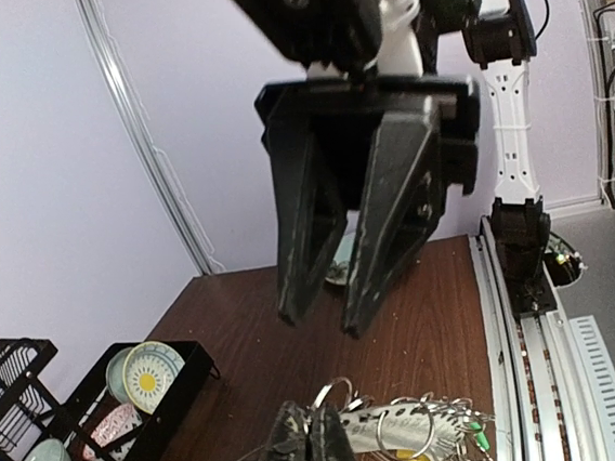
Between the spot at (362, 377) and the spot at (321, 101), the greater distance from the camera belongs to the spot at (362, 377).
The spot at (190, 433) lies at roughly 47.7 centimetres from the camera.
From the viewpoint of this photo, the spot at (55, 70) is 62.9 centimetres away.
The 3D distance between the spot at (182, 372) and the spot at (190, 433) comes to 9.7 centimetres.
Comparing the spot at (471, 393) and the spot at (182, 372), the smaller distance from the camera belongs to the spot at (471, 393).
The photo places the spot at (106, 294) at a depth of 70.5 centimetres.
